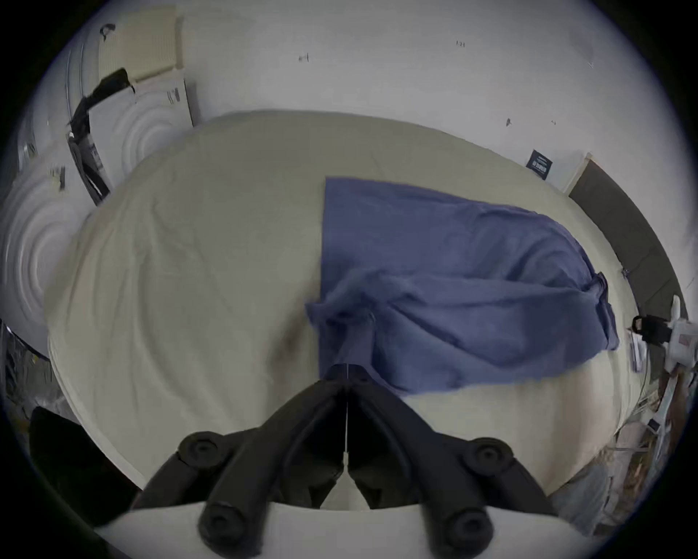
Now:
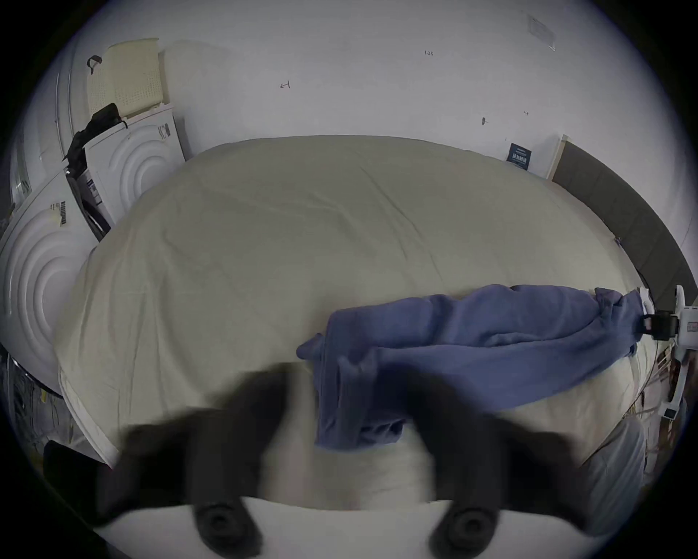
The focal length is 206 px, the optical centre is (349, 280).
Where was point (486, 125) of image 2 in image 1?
[510, 127]
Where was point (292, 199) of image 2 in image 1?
[288, 180]
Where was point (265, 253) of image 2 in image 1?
[249, 239]
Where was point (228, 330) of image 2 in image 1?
[200, 321]
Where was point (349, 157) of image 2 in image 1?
[359, 138]
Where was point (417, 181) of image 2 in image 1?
[428, 174]
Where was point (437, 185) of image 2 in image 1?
[449, 182]
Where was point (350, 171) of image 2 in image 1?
[357, 155]
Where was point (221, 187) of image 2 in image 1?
[220, 159]
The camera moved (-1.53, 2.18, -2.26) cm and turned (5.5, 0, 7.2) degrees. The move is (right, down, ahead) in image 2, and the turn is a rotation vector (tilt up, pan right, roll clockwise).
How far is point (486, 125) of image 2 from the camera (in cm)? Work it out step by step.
Same point in image 1: (510, 127)
Lens distortion: too large to triangulate
Estimated depth ~ 70.1 cm
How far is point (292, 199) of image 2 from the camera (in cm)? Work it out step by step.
Same point in image 1: (288, 180)
Lens distortion: too large to triangulate
Estimated depth ~ 33.2 cm
